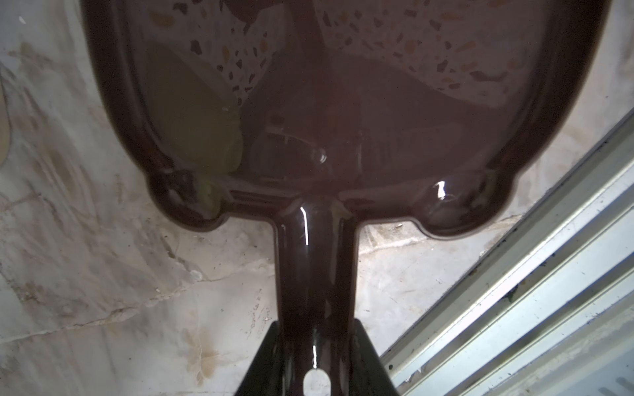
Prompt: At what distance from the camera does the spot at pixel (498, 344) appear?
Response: 14.3 cm

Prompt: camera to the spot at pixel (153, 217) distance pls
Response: 14.0 cm

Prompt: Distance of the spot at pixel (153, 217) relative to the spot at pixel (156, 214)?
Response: 0.3 cm

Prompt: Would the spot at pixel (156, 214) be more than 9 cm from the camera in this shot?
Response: yes

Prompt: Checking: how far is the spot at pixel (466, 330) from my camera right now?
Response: 14.4 cm

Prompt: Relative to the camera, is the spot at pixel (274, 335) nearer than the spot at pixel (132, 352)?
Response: yes

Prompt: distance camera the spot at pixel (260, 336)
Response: 16.3 cm

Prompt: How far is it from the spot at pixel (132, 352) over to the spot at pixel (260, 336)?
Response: 11.6 cm

